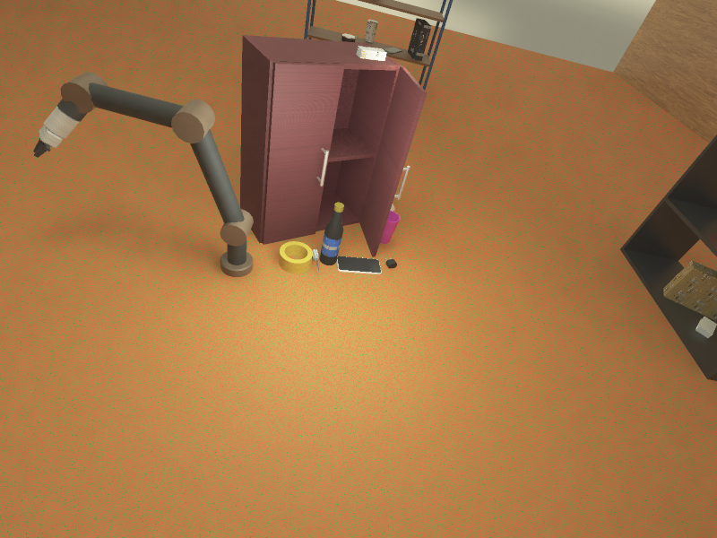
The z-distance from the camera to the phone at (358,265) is 1.41 m.
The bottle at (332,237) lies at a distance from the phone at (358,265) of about 0.16 m.
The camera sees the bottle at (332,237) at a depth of 1.31 m.
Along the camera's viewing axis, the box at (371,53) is 1.18 m out.
